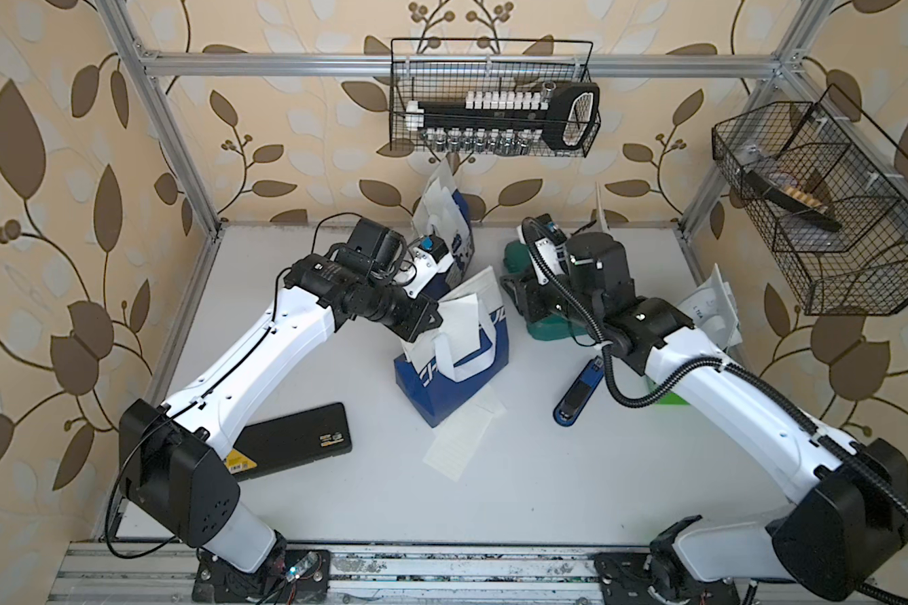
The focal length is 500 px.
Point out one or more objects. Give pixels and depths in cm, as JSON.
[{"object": "large blue white tote bag", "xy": [441, 207], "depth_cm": 100.8}, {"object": "blue stapler", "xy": [585, 384], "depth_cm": 92.2}, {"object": "pale yellow receipt sheet", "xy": [453, 441], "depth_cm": 89.6}, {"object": "black socket tool set", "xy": [559, 115], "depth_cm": 85.3}, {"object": "dark brush in basket", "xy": [794, 200], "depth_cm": 75.9}]
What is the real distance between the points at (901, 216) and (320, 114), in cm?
96.4
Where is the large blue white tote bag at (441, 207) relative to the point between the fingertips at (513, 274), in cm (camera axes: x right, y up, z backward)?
-10.6, 13.6, -20.3
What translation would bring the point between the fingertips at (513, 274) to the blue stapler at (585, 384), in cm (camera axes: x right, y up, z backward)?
15.5, -20.3, -11.7
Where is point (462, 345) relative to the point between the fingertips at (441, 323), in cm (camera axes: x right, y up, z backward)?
3.3, -3.6, -0.8
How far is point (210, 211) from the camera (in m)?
1.218
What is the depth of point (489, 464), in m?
0.885
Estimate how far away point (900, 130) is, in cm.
71.8
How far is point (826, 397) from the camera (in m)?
0.852
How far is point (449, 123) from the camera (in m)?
0.880
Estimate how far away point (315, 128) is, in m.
1.062
